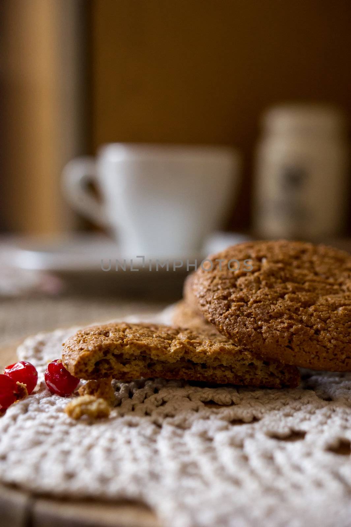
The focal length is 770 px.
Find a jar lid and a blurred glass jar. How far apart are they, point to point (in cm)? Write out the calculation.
Jar lid: at (305, 118), depth ≈ 49.3 cm
Blurred glass jar: at (301, 173), depth ≈ 49.8 cm
Offset in the image plane ≈ 3.4 cm
Depth offset = 49.8 - 49.3 = 0.5 cm
Straight-line distance = √(offset in the image plane² + depth offset²) = √(3.4² + 0.5²) = 3.4 cm
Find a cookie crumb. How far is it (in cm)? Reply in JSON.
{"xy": [88, 407], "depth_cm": 23.6}
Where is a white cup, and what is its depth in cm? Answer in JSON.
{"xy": [156, 195], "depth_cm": 43.3}
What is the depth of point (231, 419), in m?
0.239
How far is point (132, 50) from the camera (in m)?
0.568
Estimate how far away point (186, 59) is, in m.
0.564
